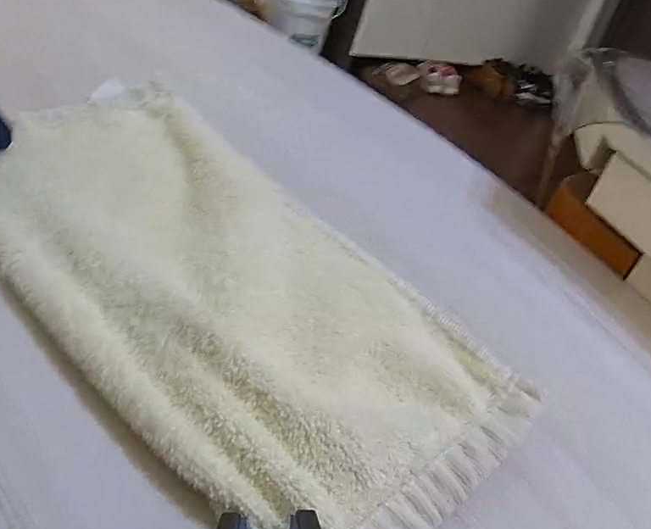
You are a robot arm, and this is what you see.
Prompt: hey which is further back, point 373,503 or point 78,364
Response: I think point 78,364.

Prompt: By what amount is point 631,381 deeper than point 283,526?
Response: Close to 146 mm.

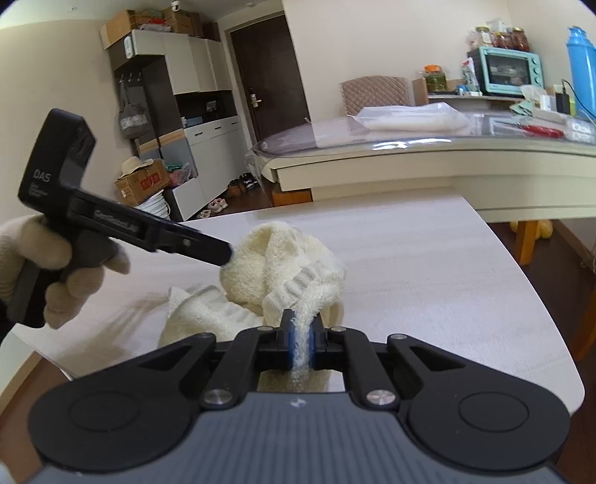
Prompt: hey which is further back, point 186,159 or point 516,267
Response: I think point 186,159.

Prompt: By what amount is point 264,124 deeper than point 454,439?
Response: Close to 3332 mm.

